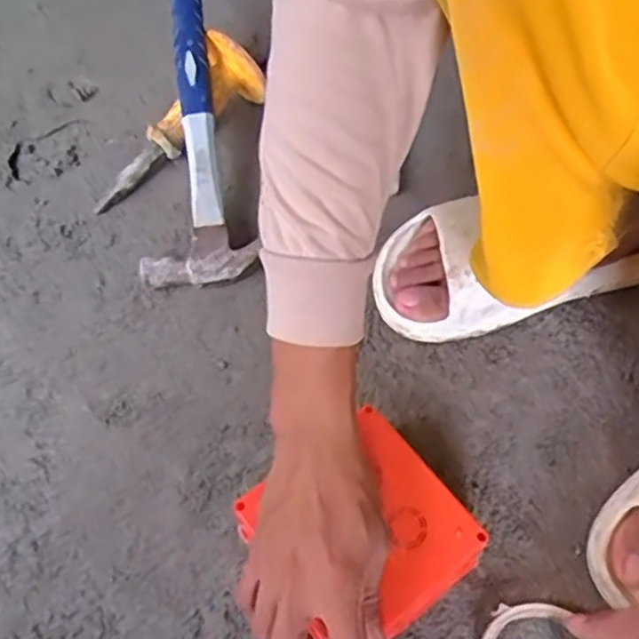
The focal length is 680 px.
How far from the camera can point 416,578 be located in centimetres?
42.4

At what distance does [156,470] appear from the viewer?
52.0 cm

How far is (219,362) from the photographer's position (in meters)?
0.556

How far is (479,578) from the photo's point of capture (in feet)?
1.547

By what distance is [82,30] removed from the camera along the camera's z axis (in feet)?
2.466

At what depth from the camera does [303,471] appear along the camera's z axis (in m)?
0.390

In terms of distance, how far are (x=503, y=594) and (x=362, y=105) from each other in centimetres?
33.7

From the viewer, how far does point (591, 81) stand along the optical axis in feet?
0.816

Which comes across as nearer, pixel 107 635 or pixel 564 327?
pixel 107 635

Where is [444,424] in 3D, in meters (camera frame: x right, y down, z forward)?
(0.097, 0.081, 0.530)

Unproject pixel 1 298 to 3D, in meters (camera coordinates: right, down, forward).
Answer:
(-0.278, -0.019, 0.588)

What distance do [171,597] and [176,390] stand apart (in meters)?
0.154

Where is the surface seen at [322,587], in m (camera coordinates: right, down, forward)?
(0.001, 0.145, 0.373)

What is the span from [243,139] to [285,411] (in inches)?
12.78

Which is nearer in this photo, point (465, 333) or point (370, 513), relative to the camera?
point (370, 513)

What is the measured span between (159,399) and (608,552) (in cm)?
34.2

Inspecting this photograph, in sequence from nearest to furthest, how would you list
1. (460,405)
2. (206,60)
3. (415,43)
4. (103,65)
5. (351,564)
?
(415,43)
(351,564)
(460,405)
(206,60)
(103,65)

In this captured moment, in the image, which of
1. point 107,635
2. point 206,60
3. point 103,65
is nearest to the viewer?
point 107,635

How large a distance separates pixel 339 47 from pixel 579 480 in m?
0.352

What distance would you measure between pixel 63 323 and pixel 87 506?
0.516ft

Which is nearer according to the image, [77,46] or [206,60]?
[206,60]

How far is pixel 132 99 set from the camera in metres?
0.696

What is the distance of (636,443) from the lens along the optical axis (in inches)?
20.14
